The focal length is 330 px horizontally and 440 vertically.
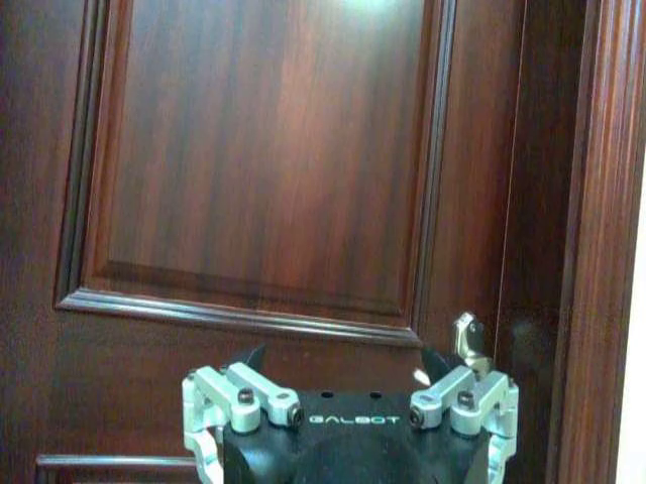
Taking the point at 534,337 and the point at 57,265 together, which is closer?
the point at 57,265

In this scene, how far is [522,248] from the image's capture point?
0.450 m

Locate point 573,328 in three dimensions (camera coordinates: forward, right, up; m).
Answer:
(0.380, 0.291, -0.073)

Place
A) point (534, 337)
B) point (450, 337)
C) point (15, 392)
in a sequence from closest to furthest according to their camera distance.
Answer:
point (15, 392) → point (534, 337) → point (450, 337)

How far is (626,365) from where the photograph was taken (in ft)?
1.355

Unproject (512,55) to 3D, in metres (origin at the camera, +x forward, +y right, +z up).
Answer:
(0.485, 0.279, 0.214)

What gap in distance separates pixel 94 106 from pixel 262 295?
0.250m

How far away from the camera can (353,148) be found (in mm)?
433

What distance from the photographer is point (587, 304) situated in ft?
1.246

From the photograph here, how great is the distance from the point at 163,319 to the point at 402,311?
305 millimetres

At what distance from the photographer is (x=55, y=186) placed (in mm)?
358

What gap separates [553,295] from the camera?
400 millimetres

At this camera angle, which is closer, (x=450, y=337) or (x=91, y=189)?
(x=91, y=189)

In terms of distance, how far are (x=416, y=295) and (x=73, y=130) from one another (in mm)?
444

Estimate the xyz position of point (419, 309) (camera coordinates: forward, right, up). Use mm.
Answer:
(456, 130, -66)

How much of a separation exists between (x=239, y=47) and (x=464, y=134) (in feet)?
1.051

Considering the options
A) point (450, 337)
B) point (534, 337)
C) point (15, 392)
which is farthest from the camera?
point (450, 337)

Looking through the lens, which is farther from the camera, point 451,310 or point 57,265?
point 451,310

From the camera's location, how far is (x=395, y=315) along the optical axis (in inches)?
17.68

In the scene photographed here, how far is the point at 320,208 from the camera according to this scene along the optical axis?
424 mm

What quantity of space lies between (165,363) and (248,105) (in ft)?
0.834

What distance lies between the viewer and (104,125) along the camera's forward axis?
0.368 metres

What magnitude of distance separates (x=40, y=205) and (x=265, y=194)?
243 millimetres
